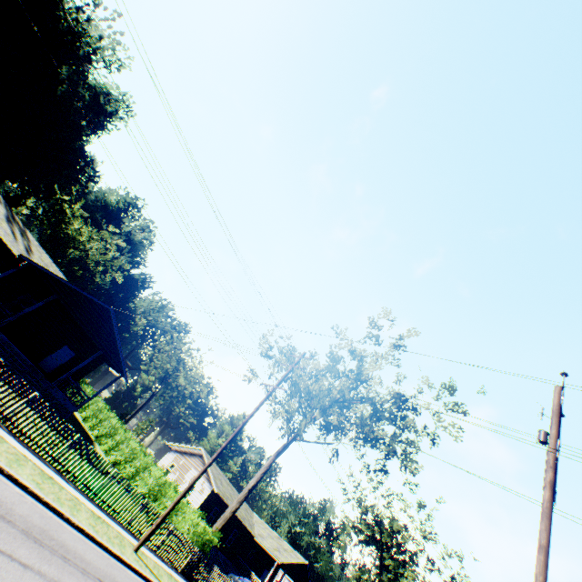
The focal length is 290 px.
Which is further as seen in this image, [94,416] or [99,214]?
[99,214]

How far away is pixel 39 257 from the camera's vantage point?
2464 cm

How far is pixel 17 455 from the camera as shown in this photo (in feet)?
30.1

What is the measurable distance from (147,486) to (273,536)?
2616cm

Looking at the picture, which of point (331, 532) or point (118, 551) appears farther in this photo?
point (331, 532)

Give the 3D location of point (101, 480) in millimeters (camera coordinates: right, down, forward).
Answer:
(-8241, 8241, 12648)

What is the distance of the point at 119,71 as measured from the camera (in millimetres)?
53188

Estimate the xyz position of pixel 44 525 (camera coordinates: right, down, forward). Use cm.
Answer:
(-641, 608, 756)

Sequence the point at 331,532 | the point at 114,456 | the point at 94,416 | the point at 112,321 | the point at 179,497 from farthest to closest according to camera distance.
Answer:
the point at 331,532 → the point at 94,416 → the point at 114,456 → the point at 112,321 → the point at 179,497

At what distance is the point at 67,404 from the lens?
2045 cm

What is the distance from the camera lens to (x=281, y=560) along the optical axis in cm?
3238

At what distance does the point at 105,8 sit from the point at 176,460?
6560cm

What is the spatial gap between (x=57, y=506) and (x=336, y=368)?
602 inches

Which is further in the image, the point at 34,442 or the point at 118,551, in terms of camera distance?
the point at 34,442

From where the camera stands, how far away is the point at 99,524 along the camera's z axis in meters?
10.6

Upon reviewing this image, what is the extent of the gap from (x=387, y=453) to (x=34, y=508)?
21.3 m

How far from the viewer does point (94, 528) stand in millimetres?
9859

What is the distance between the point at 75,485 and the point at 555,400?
1789 cm

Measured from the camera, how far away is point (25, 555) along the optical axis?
235 inches

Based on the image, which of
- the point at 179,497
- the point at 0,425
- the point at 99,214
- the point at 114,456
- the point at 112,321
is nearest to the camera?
the point at 0,425

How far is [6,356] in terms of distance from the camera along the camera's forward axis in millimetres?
17344

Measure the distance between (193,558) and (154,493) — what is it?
17.5ft

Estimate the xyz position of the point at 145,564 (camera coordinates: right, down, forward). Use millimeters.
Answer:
(-5784, 10829, 11531)
